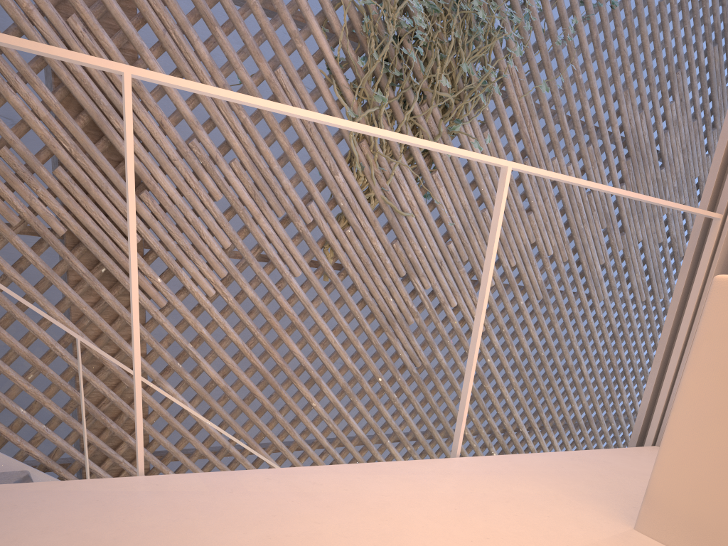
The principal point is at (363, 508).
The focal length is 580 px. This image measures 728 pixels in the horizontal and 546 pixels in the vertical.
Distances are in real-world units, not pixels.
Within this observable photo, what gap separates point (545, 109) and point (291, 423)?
1823 millimetres

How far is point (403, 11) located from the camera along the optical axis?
2.18m

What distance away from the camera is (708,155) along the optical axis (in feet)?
11.2

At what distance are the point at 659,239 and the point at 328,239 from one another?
7.44 feet

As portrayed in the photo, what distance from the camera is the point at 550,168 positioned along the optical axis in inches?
109

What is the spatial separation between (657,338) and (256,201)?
9.42 ft

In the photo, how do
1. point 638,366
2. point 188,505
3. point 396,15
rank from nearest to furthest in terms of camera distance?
point 188,505, point 396,15, point 638,366

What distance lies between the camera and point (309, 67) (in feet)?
6.62

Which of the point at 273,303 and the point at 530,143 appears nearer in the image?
the point at 530,143

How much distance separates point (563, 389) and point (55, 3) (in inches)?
175

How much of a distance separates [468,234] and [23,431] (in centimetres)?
264

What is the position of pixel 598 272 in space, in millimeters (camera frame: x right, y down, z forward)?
(1302, -1309, 3250)

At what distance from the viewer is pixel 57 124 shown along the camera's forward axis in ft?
5.56

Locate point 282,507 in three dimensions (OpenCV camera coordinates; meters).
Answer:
(-0.11, 0.00, 0.78)

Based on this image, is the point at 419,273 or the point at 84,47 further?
the point at 419,273

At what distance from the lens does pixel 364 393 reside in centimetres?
273

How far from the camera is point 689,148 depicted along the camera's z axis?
3287 mm

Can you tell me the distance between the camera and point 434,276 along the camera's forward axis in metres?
2.64

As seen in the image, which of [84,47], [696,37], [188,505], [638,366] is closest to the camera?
[188,505]

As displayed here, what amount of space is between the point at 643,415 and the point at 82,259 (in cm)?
178

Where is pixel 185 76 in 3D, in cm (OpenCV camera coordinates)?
(-56, -135, 183)

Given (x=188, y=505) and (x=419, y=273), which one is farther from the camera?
(x=419, y=273)

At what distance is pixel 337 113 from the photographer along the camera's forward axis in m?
2.12
